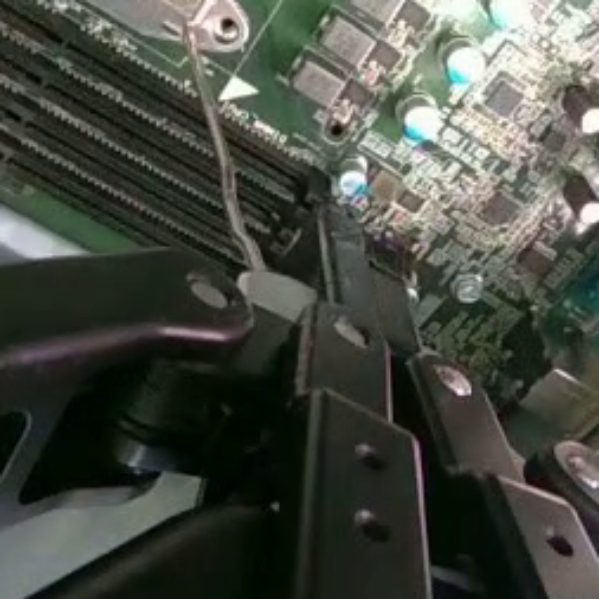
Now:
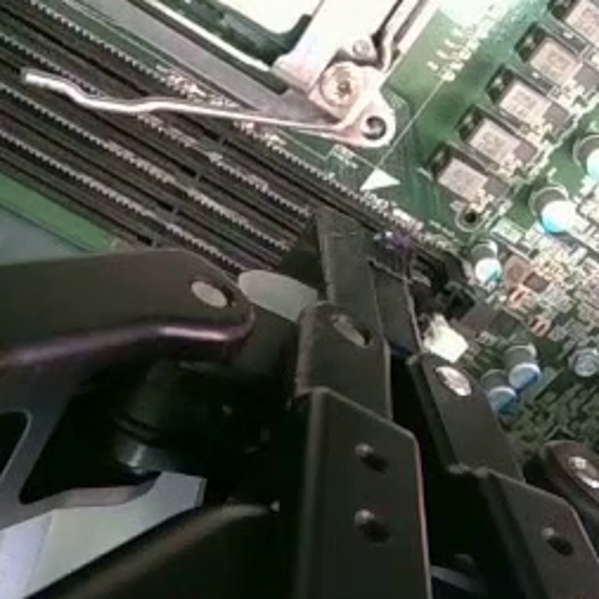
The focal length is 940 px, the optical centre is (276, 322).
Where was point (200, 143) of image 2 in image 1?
[45, 48]
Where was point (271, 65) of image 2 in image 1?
out of view
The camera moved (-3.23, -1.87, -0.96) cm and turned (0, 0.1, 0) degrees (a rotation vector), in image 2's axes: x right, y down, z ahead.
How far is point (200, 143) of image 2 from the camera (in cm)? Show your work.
Same point in image 1: (45, 48)
Lens distortion: small
Without the rotation = (45, 48) rotated by (0, -0.1, 0) degrees = (43, 48)
Disparity in x = 43 - 200 = -157 px
Pixels from centre = 43 - 276 = -233 px
Depth = (focal length * move right - pixels from centre * move ahead) / disparity = (940 * (-3.23) - (-233) * (-0.96)) / (-157) = (-3036.2 - 223.68) / (-157) = -3259.88 / (-157) = 20.8 cm
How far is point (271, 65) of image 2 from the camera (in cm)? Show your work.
Same point in image 1: out of view, so can't triangulate
Depth by eye ~ 19.4 cm
